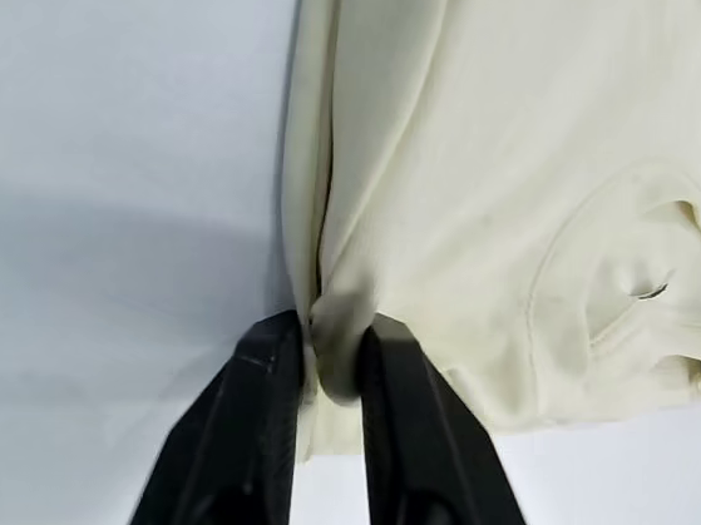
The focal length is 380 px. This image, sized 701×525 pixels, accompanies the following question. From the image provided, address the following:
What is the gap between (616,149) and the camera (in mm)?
138

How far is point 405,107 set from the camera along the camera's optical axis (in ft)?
0.26

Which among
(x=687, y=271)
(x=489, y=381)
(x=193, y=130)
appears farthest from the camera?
(x=687, y=271)

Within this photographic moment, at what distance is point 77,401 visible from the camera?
75 mm

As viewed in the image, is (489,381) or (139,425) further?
(489,381)

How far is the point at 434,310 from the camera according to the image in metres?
0.11

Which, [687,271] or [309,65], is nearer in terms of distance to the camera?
[309,65]

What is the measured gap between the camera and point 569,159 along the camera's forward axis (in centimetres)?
12.3

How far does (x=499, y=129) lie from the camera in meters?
0.10

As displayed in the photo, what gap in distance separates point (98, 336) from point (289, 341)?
0.131ft

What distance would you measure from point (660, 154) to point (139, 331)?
7.22 inches

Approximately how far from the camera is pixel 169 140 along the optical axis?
7.3 cm

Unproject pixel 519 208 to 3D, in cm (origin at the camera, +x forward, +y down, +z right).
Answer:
(11.3, -1.5, 4.8)

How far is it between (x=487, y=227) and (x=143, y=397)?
0.315ft

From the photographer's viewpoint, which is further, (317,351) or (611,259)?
(611,259)

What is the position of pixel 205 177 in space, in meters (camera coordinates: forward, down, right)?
(0.077, -0.017, -0.029)

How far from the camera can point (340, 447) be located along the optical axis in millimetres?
98

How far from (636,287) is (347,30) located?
0.14 m

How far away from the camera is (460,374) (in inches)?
4.78

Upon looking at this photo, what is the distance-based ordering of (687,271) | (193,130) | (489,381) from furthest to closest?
(687,271), (489,381), (193,130)

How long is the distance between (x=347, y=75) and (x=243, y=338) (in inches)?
2.16

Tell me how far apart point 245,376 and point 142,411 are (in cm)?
3.6

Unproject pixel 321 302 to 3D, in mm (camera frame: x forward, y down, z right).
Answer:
(82, 9, -6)
